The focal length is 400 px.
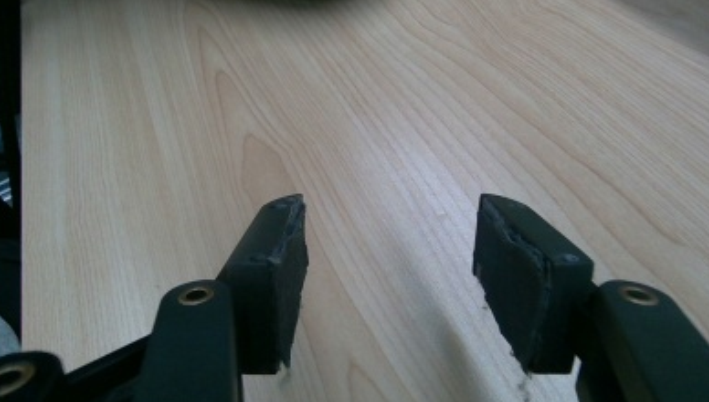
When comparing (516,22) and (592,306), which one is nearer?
(592,306)

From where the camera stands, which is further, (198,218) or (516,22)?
(516,22)

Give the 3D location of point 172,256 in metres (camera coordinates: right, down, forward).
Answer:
(-0.083, 0.026, 0.182)

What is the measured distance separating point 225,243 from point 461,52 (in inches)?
6.18

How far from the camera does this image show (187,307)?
65 millimetres

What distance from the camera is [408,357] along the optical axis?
0.14 m

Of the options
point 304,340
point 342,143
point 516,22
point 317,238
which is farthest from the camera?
point 516,22

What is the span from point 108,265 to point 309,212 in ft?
0.32

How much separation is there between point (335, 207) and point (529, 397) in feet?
0.34

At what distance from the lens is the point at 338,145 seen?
0.20 metres

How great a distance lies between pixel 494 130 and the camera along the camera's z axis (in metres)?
0.18

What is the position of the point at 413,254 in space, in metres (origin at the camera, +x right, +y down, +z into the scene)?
(0.024, 0.022, 0.162)

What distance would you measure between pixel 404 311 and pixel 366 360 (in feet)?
0.07

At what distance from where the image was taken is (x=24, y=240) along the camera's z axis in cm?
20.3

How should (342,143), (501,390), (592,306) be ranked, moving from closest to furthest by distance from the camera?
(592,306)
(501,390)
(342,143)

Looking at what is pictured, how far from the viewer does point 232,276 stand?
0.232 feet

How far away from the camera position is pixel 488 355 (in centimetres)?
13.8

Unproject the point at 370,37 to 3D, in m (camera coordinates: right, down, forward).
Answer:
(0.009, -0.096, 0.233)

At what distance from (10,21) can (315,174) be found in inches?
11.89

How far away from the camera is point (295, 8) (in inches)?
10.26

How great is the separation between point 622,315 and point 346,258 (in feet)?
0.38

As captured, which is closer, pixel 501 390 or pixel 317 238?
pixel 501 390

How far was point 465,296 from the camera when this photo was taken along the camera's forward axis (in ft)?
0.49
